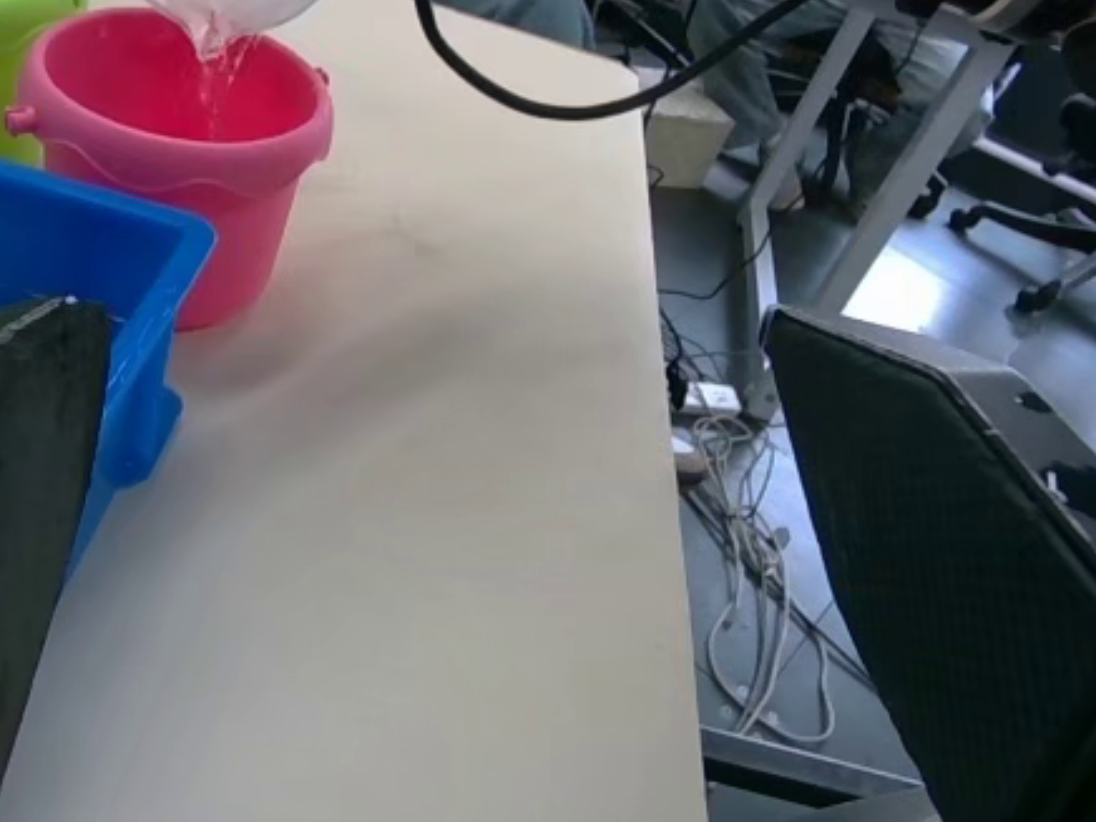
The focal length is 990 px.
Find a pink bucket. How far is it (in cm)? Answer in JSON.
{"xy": [109, 91], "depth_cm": 35.7}
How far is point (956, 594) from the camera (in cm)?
7.0
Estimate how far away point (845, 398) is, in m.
0.087
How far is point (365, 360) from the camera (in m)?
0.371
